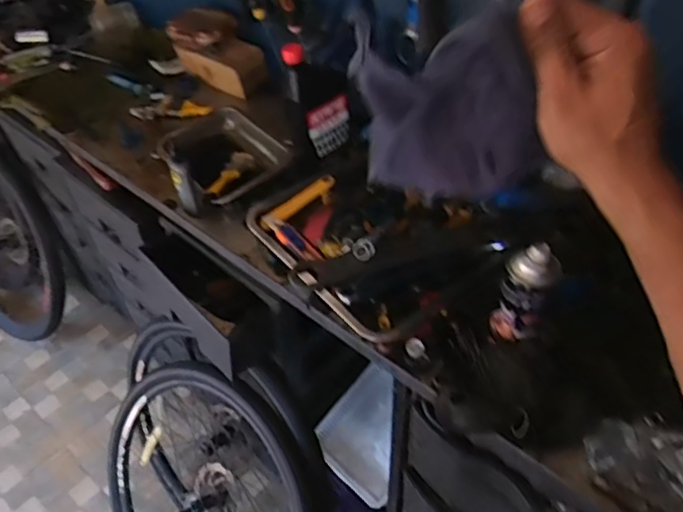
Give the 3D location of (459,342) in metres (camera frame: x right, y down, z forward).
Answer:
(0.163, 0.122, 0.798)

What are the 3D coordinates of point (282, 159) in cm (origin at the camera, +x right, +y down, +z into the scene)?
(-11.3, -18.1, 111.2)

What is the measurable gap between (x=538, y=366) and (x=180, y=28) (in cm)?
102.1

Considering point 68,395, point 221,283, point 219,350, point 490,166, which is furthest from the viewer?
point 68,395

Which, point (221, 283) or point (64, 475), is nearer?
point (221, 283)

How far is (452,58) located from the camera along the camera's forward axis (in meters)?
0.379

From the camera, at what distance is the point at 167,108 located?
1259 mm

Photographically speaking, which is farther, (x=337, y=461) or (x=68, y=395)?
(x=68, y=395)

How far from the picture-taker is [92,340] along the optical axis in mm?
1952

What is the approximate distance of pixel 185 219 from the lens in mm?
1026

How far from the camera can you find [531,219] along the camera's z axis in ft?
2.690

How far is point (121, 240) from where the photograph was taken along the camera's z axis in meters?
1.344

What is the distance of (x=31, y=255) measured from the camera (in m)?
1.860

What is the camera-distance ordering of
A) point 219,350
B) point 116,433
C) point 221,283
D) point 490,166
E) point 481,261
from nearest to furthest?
point 490,166 → point 481,261 → point 219,350 → point 221,283 → point 116,433

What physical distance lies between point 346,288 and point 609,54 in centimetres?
46.0

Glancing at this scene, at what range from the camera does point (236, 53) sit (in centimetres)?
124.8

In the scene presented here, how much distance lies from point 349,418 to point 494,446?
80.2cm

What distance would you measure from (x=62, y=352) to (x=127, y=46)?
101.5 centimetres

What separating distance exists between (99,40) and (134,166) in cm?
56.3

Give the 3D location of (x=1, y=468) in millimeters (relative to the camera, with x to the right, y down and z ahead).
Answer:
(-1004, 629, 1639)

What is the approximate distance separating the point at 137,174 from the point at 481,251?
688 millimetres

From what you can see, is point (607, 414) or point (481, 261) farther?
point (481, 261)

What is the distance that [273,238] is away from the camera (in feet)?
2.639
